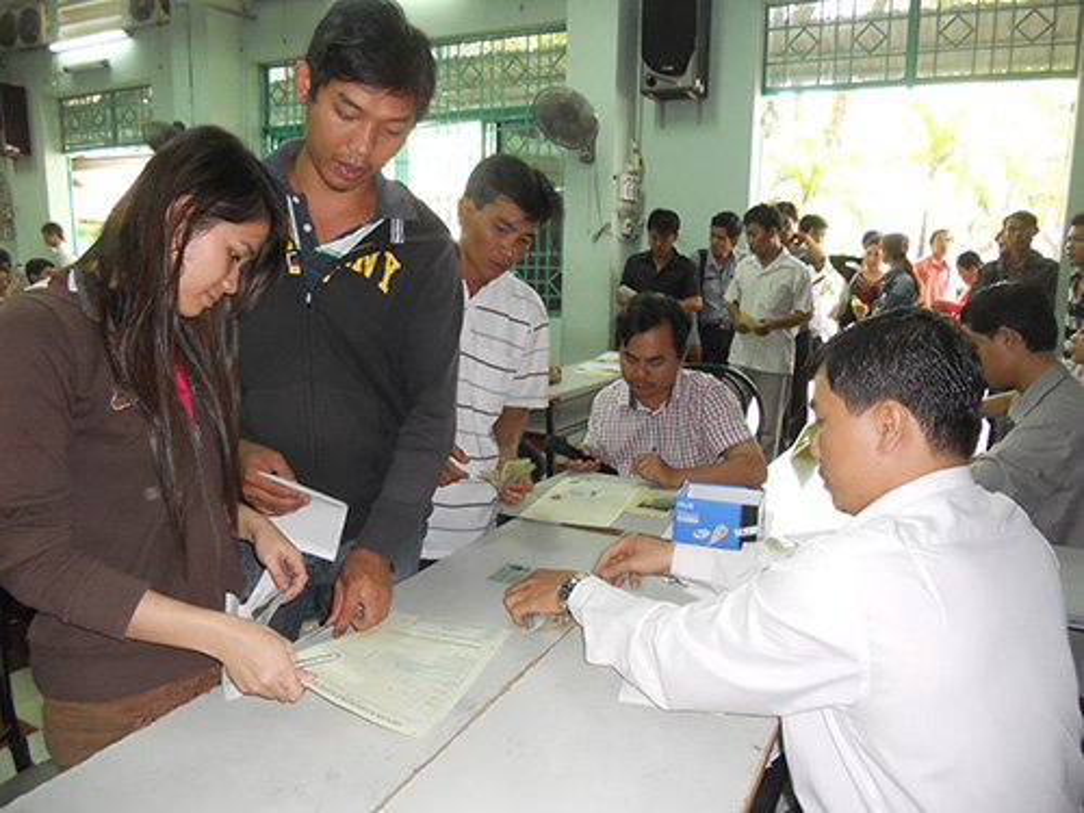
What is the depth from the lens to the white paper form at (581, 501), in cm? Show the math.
Edges: (519, 515), (643, 487)
Actual span across the view ~ 33.8 cm
Span in pixels = sqrt((643 - 519)**2 + (515 - 487)**2) = 127 px
Focal length ~ 760 px
Depth = focal length * actual span / span in pixels = 760 * 33.8 / 127 = 202.3 cm
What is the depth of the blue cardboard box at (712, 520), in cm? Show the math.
Edges: (672, 517), (762, 517)
Actual span across the view ~ 18.8 cm
Span in pixels = 762 - 672 = 90 px
Depth = focal length * actual span / span in pixels = 760 * 18.8 / 90 = 158.8 cm
